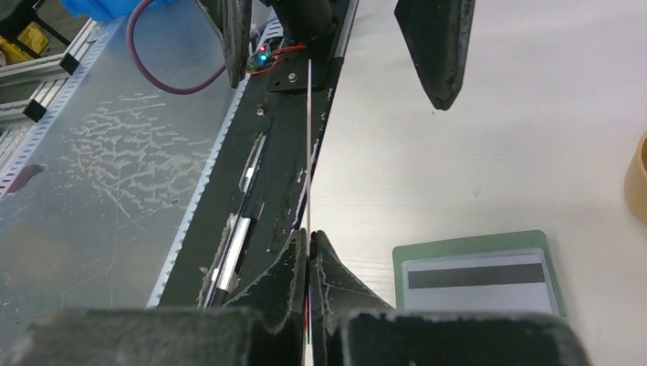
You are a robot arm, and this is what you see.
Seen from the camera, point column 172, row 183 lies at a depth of 16.8 inches.
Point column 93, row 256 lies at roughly 16.1 inches from the camera.
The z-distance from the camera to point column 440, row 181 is 12.7 inches.
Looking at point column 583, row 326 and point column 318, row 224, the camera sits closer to point column 583, row 326.
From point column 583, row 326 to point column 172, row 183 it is 15.1 inches.
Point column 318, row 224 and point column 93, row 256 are 9.9 inches apart.
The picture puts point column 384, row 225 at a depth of 12.5 inches.
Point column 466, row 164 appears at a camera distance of 12.7 inches.
